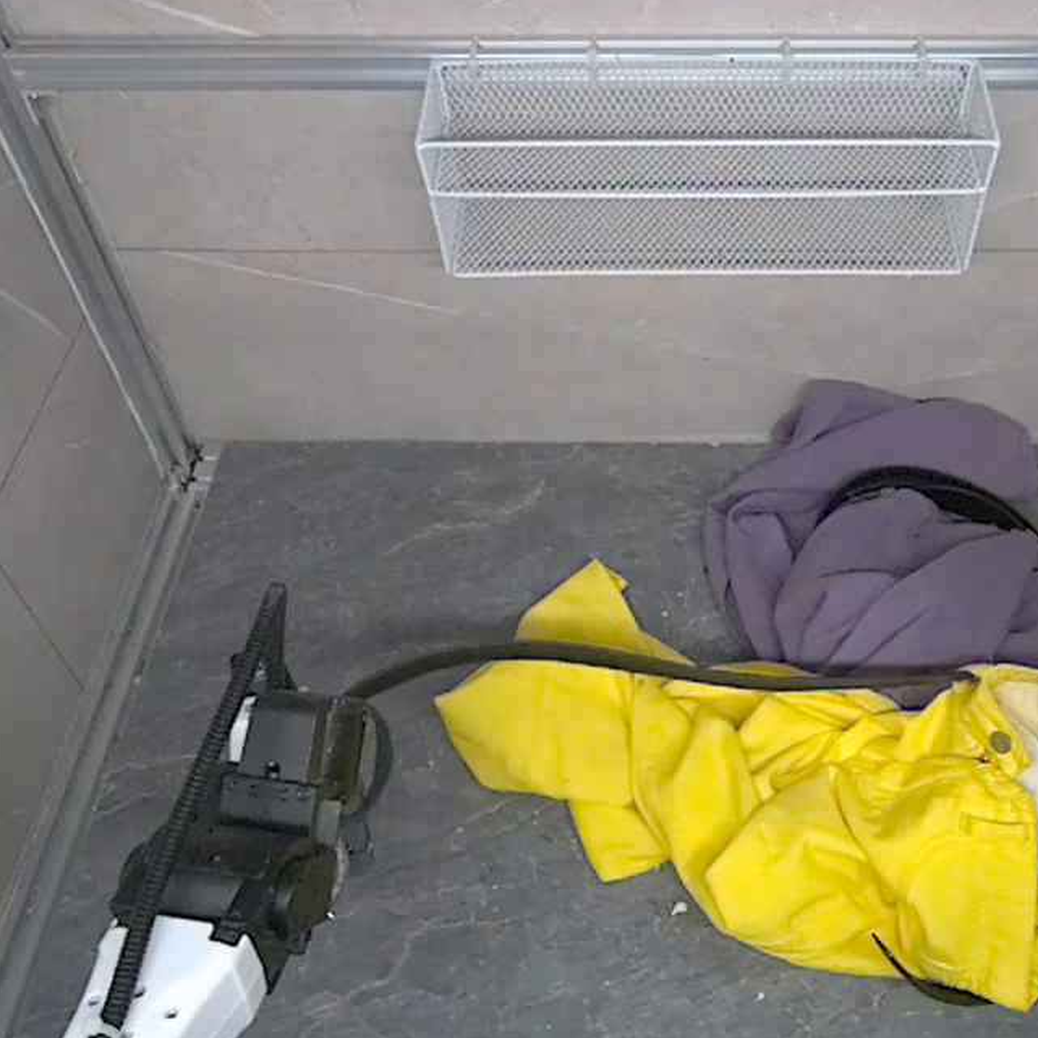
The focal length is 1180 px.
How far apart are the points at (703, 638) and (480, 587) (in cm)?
22.0
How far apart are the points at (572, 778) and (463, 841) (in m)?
0.107
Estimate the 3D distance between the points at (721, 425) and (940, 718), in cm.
46.5
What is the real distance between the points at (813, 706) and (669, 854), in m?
0.172
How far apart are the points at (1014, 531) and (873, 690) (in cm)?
25.0
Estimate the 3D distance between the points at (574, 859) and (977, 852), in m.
0.315
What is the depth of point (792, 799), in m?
0.911
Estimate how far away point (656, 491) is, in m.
1.197
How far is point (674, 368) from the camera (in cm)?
118.5
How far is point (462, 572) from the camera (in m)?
1.132
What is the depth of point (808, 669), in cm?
96.6
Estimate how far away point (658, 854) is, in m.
0.919
